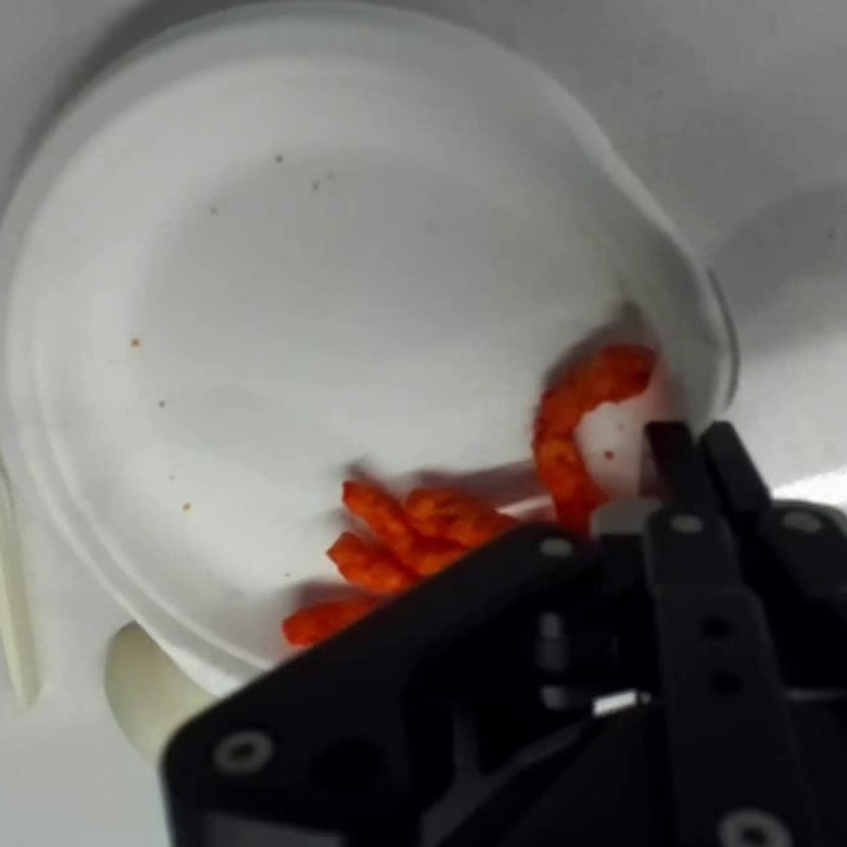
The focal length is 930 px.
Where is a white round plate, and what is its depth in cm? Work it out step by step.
Location: (334, 289)
Endpoints: (176, 37), (421, 470)
Apparent size = sqrt((421 - 176)^2 + (470 - 37)^2) = 498 px
True size ≈ 9.0 cm
Depth = focal length * true size / apparent size = 930 * 9.0 / 498 = 16.8 cm
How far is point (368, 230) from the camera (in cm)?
17.0
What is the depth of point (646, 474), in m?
0.161
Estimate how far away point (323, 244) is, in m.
0.172
